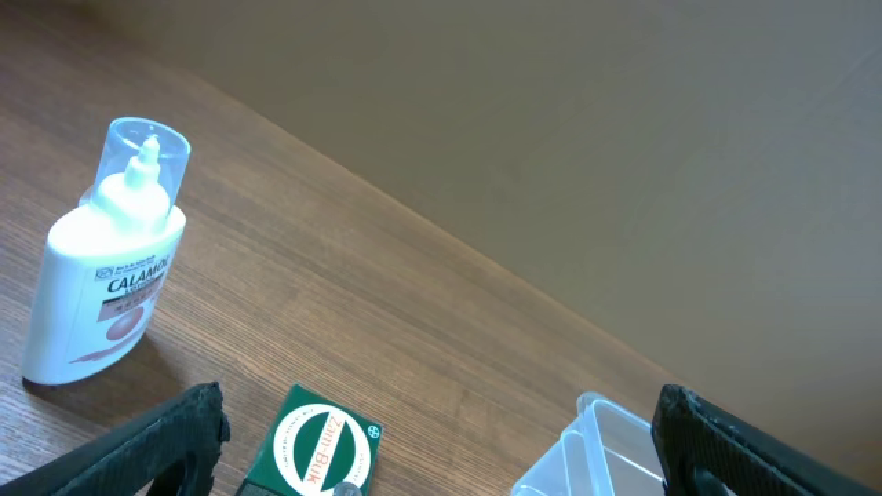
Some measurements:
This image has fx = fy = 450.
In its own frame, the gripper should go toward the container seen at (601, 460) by 0.087 metres right and 0.138 metres down.
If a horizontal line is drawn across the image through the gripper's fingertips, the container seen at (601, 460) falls below it.
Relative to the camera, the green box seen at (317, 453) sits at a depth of 0.235 metres.
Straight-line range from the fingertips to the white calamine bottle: 0.168 metres.
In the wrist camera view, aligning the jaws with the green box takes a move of 0.065 metres left and 0.128 metres down.
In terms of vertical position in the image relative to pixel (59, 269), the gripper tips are further down.
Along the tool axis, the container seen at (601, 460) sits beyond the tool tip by 0.096 metres.
